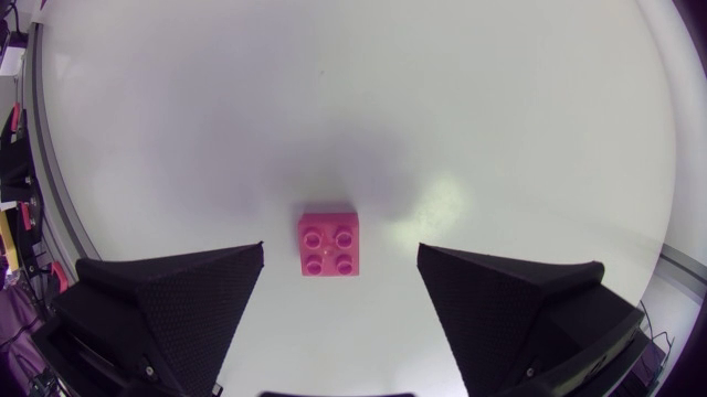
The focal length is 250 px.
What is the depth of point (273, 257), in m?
0.15
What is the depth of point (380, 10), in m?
0.12
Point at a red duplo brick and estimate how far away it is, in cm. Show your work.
Pixel: (329, 243)
Edges: (298, 243), (358, 243)
Apparent span = 358 − 298 = 60 px
True span ≈ 3.1 cm
Distance = focal length × true span / apparent span = 250 × 3.1 / 60 = 12.9 cm
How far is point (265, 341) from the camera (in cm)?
16.4
